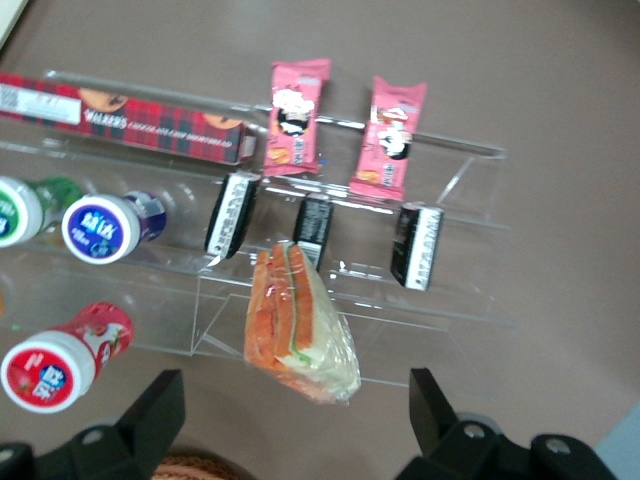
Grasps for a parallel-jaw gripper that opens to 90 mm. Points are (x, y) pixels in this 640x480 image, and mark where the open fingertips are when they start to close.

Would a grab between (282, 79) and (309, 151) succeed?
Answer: No

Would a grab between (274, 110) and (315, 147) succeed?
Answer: No

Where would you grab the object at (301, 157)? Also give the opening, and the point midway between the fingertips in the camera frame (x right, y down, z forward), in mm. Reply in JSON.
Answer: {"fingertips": [[264, 115], [326, 124]], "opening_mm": 68, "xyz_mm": [-32, -131, 419]}

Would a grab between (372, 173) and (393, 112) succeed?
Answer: No

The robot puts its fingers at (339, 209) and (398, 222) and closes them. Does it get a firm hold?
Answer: No

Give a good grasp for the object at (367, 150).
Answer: [[352, 138], [413, 148]]

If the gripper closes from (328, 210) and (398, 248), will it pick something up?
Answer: No

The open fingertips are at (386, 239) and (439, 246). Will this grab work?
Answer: Yes

